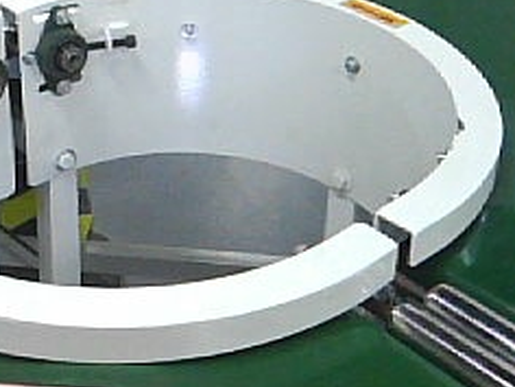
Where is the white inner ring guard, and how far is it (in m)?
(358, 99), 1.191 m
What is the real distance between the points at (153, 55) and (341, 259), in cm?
53.9
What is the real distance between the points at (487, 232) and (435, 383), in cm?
18.8
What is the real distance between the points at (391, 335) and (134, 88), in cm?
57.5
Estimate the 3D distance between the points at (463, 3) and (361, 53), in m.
0.201
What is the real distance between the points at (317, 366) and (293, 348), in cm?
2.1
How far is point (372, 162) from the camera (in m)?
1.195
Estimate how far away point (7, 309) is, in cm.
73.7
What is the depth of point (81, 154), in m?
1.293
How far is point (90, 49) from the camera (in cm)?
123.6
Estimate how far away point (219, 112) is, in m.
1.304
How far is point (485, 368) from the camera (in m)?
0.745
